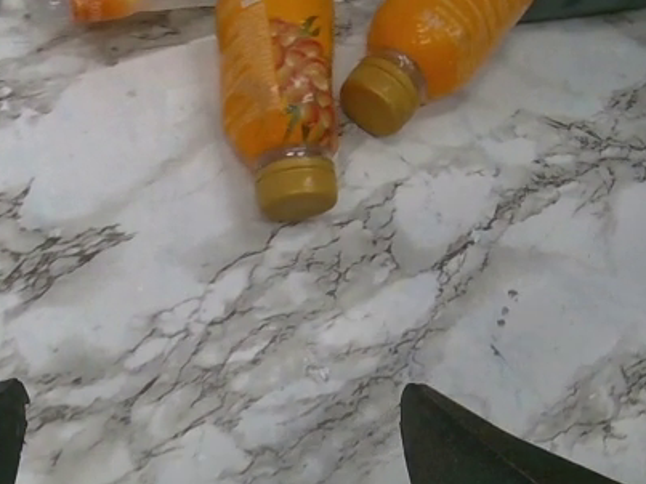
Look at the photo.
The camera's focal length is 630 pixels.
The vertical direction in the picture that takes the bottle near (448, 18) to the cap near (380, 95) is down.
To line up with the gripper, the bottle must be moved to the left in this image.
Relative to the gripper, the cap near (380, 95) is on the right.
